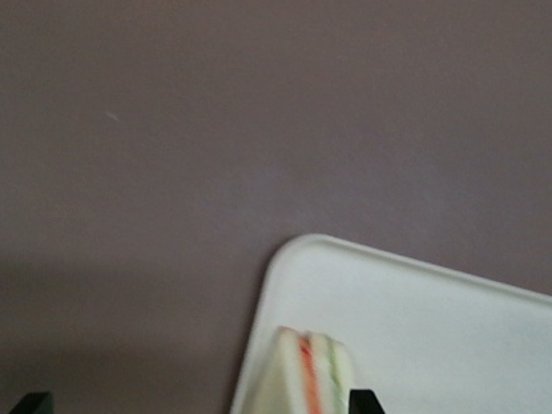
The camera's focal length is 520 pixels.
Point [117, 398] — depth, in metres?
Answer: 0.329 m
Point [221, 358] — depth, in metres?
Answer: 0.343 m
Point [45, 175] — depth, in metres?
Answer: 0.328 m
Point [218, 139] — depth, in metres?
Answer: 0.352 m
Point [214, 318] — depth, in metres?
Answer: 0.344 m
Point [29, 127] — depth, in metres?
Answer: 0.328 m
